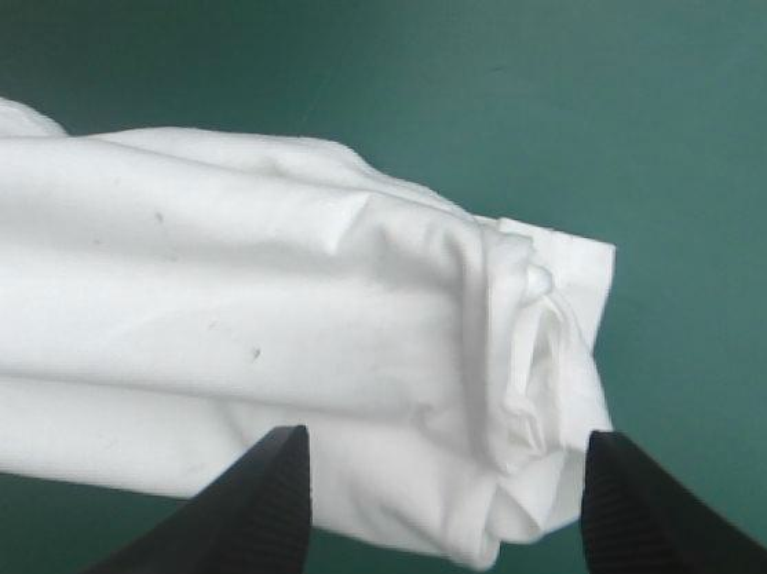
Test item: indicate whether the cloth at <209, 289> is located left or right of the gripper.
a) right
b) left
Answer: b
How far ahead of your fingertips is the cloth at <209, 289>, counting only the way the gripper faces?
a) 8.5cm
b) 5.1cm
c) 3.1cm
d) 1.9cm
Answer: a
